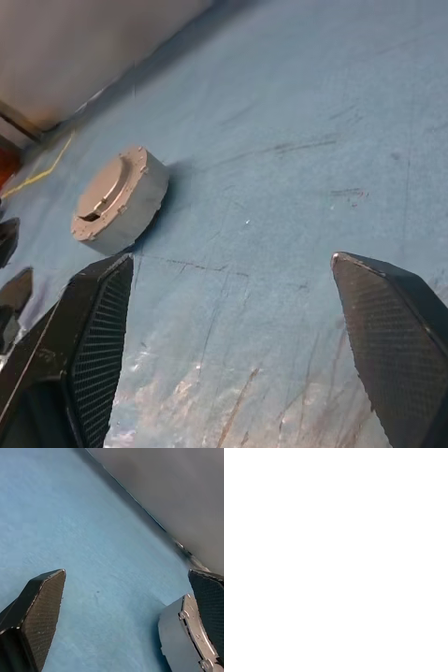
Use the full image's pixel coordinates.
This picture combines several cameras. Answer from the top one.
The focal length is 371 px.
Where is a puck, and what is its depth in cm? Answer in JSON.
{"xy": [119, 198], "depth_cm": 28.2}
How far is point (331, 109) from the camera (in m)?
0.221
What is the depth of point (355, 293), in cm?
9.2
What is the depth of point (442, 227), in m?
0.139
